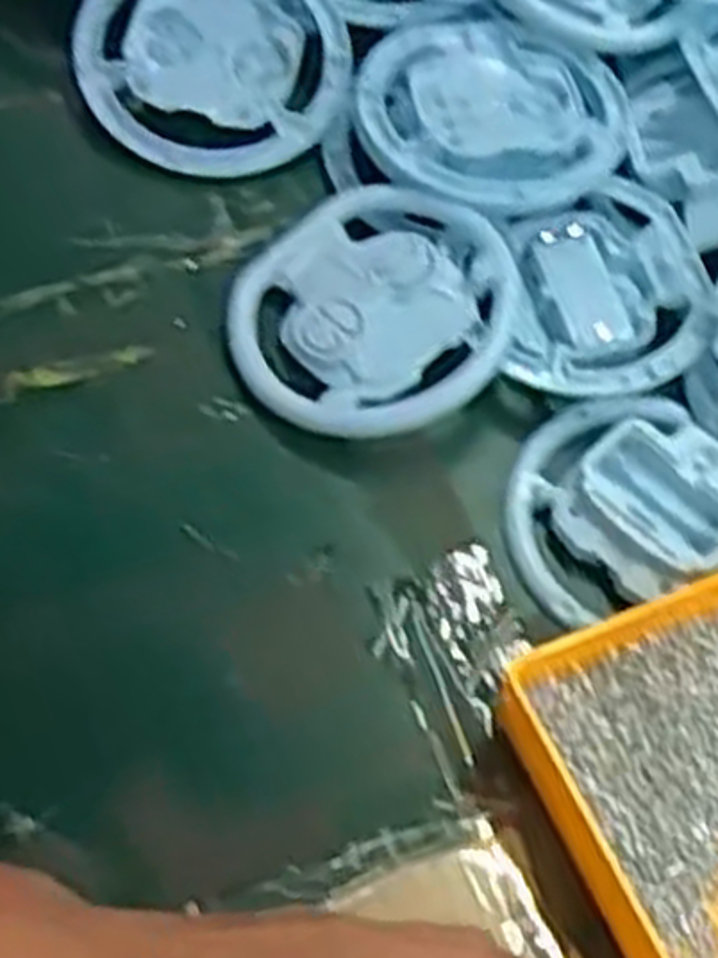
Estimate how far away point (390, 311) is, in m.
0.500
